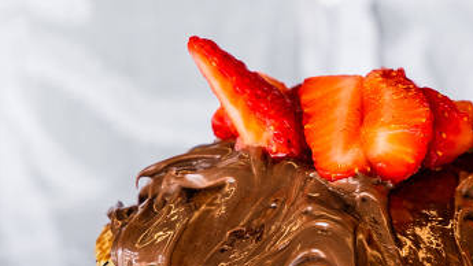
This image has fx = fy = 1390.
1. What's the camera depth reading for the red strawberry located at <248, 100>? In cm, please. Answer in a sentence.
It's about 32.1 cm away.
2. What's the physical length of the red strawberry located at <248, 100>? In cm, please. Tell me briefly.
About 3.7 cm, I think.
